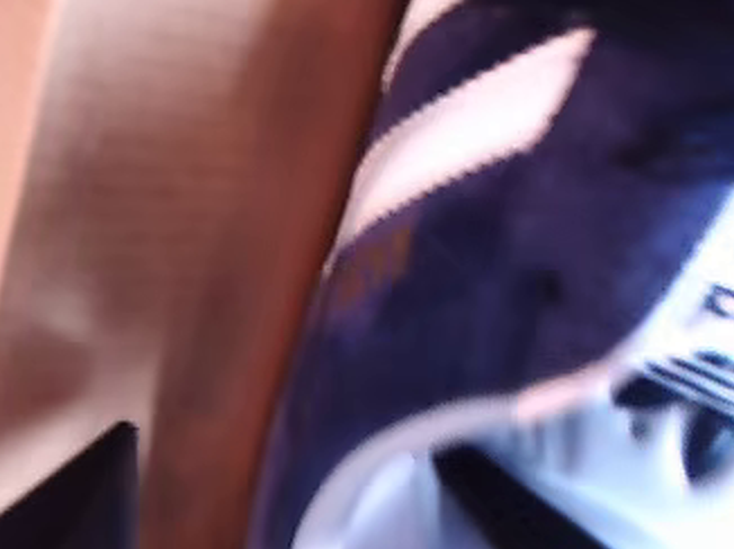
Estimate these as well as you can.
Prompt: Which is further into the scene, the surface at (424, 502) or the surface at (505, 529)?
Response: the surface at (424, 502)

Prompt: Where along the depth axis is the surface at (433, 453), counting from the camera? (Unit: centimeters) Roughly is fine.
Response: 12 centimeters

Prompt: does the surface at (588, 509) sit further than 30 centimeters away from the lens
(yes/no)
Response: no

Prompt: How far off is the surface at (464, 509) from whoever took this picture? (Unit: centimeters) Roughly is fine.
Response: 11 centimeters

Prompt: Camera distance of the surface at (453, 412)? (Unit: centimeters) Roughly is fine.
Response: 11 centimeters

Prompt: What is the distance between the surface at (453, 412) and the surface at (464, 509), measured point to point? (Unit: centimeters) Roughly is fine.
Response: 1 centimeter

Prompt: Q: distance between the surface at (424, 502) and the surface at (588, 509)? (Unit: centimeters) Roughly is fine.
Response: 2 centimeters

